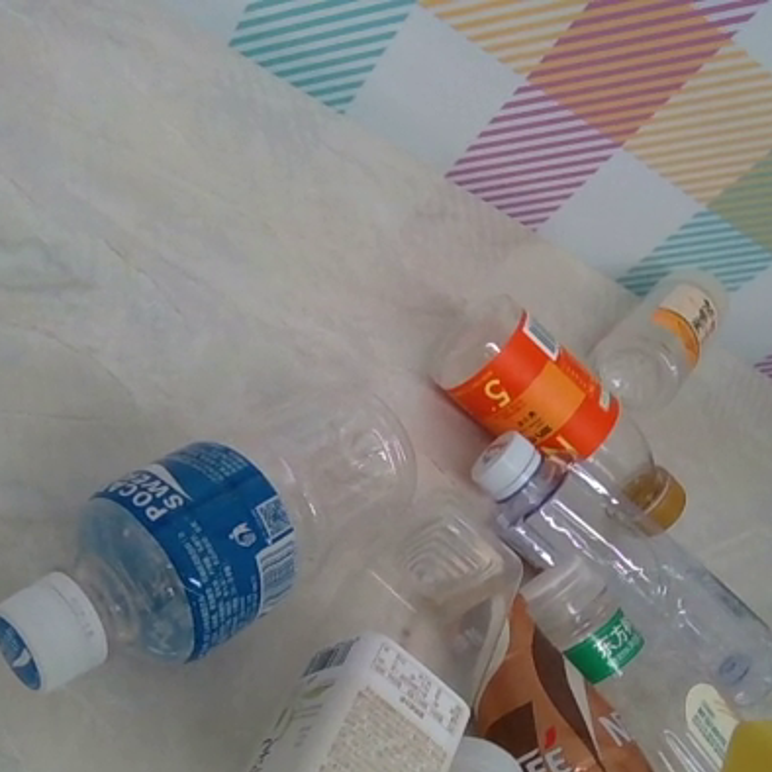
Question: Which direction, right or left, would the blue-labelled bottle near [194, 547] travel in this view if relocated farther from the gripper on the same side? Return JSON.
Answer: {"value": "left"}

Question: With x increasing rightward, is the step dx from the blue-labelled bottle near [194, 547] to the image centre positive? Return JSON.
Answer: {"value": "yes"}

